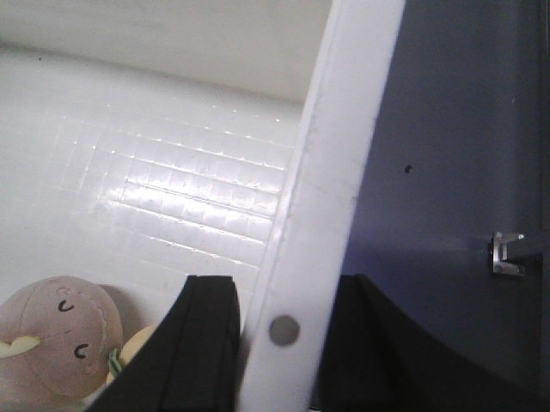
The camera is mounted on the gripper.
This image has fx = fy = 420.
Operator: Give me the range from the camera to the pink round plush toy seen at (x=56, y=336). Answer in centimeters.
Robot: Approx. 24.5 centimeters.
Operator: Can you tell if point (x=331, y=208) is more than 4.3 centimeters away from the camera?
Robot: Yes.
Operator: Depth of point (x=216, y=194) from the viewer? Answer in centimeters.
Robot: Approx. 31.8 centimeters.
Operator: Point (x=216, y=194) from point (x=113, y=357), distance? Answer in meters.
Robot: Approx. 0.133 meters.
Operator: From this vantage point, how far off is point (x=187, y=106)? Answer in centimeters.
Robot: Approx. 32.8 centimeters.
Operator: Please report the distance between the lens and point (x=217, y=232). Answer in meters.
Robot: Approx. 0.313 meters.
